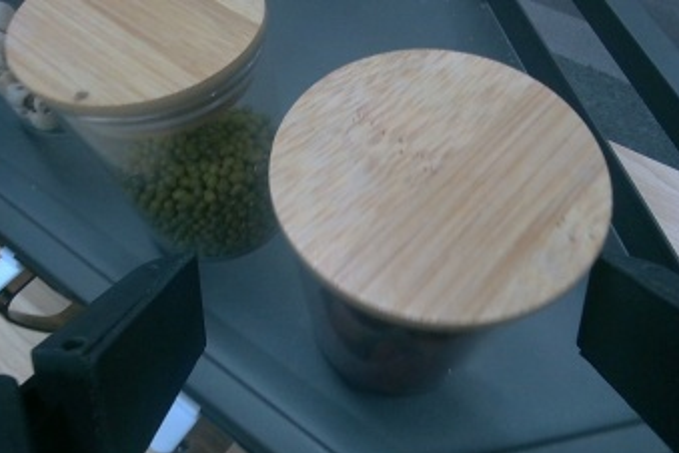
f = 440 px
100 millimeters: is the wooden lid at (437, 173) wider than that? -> No.
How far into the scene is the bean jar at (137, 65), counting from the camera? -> 9.8 centimeters.
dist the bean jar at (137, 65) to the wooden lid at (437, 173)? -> 7.2 centimeters.
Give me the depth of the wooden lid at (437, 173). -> 8.3 centimeters.
